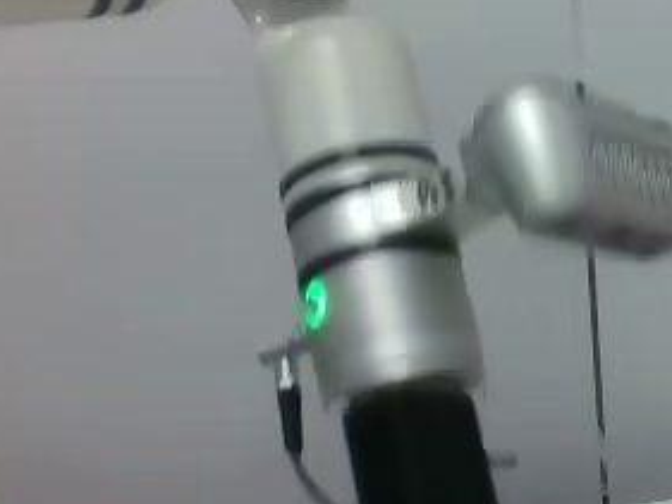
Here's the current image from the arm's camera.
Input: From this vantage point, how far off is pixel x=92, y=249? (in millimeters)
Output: Approximately 899 millimeters.
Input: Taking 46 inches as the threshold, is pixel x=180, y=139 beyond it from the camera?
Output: no
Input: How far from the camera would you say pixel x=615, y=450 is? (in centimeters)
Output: About 94.0 centimeters from the camera.
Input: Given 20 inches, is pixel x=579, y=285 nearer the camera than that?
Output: no
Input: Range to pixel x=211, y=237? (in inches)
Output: Looks like 35.3 inches.
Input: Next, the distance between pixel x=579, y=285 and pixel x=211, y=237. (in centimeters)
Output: ~23.2 centimeters
